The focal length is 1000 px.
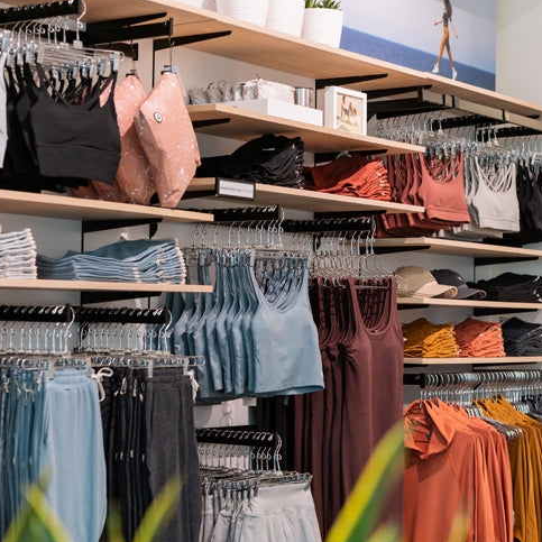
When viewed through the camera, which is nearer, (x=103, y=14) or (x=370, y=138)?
(x=103, y=14)

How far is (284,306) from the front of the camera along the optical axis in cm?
393

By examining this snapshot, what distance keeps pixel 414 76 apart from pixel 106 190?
1.93m

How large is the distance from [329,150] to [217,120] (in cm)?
89

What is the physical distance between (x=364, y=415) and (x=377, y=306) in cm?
56

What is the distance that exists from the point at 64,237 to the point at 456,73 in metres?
3.01

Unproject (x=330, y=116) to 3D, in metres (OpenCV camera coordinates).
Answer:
(0.26, -0.67, 4.31)

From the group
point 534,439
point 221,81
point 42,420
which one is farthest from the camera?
point 534,439

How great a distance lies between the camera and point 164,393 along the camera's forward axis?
3.22 metres

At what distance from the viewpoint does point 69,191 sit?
11.2 feet

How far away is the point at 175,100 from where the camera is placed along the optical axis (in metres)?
3.40

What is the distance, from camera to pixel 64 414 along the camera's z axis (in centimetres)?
292

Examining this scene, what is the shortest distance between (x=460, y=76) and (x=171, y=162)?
9.80 ft

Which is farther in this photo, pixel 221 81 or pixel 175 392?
pixel 221 81

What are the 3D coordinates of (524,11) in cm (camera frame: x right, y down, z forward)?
(154, -157, 612)

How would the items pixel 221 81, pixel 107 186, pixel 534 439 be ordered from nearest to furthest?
pixel 107 186
pixel 221 81
pixel 534 439

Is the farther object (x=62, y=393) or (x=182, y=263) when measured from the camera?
(x=182, y=263)

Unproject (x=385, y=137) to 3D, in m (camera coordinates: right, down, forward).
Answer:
(0.57, -0.67, 5.01)

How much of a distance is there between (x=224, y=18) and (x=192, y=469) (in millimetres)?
1703

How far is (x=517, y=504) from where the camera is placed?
4971mm

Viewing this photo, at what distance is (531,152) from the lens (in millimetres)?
5736

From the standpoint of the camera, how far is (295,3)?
4.20 metres

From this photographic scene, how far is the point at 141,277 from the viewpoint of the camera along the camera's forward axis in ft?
11.1
